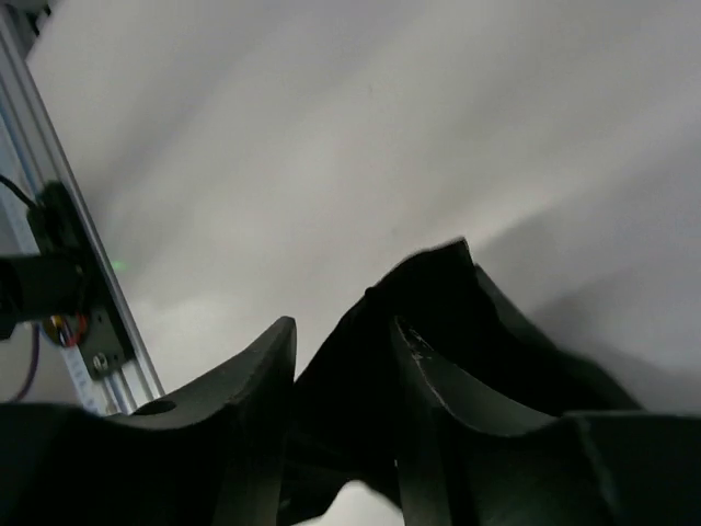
Query: At what distance from the camera does the spot at pixel (555, 99) appear, in m?
Result: 0.206 metres
Query: If I'm looking through this camera, how far away is the spot at pixel (421, 203), in m?
Result: 0.247 metres
Query: In terms of depth, which comes first from the camera: the spot at pixel (58, 319) or the spot at pixel (651, 205)?
Result: the spot at pixel (651, 205)
